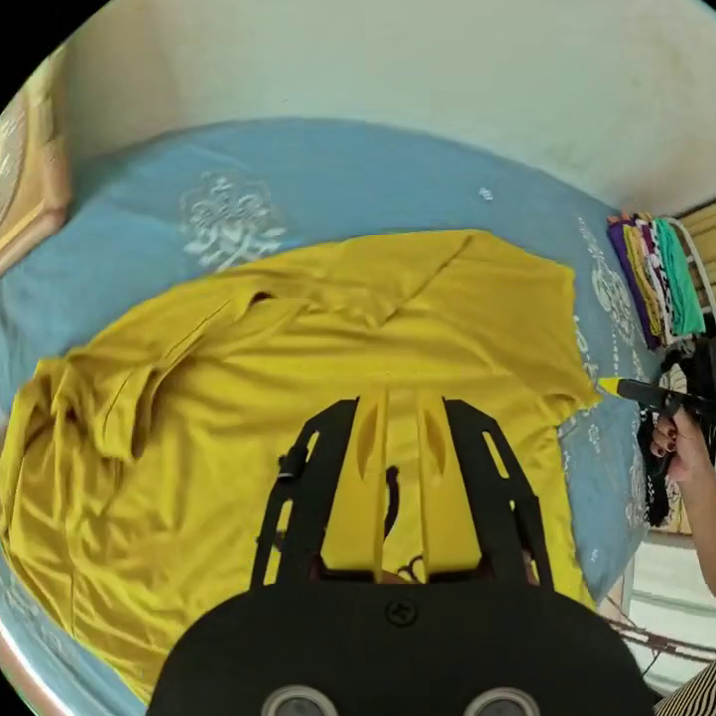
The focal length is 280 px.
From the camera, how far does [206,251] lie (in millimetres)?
270

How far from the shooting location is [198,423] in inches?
9.03

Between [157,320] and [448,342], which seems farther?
[448,342]

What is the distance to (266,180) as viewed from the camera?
0.313 m

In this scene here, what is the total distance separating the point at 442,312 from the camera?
1.063 ft

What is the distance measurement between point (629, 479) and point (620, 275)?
60.3 centimetres

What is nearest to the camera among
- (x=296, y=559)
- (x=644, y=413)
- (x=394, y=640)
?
(x=394, y=640)

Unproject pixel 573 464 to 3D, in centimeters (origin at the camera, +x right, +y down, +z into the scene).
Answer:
(36.0, 17.0, 35.3)

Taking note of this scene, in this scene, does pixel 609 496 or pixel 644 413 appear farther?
pixel 644 413

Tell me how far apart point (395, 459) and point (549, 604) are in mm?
245

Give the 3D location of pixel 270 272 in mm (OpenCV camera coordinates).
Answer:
(-91, -89, 280)

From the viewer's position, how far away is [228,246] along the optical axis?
0.910 ft

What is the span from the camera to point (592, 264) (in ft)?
1.716

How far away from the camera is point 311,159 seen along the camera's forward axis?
342 mm

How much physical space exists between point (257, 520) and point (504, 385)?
323 millimetres

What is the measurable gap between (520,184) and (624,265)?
491mm

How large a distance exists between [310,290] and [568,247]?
1.908ft

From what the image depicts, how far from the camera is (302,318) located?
11.00 inches

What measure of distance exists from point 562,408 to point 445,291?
25.3cm

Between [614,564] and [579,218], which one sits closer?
[614,564]

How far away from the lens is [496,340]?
34.0 cm

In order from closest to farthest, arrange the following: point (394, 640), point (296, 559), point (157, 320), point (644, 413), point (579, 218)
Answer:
point (394, 640) → point (296, 559) → point (157, 320) → point (644, 413) → point (579, 218)

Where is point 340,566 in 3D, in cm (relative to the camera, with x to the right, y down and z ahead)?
(-0.6, 4.9, 5.5)
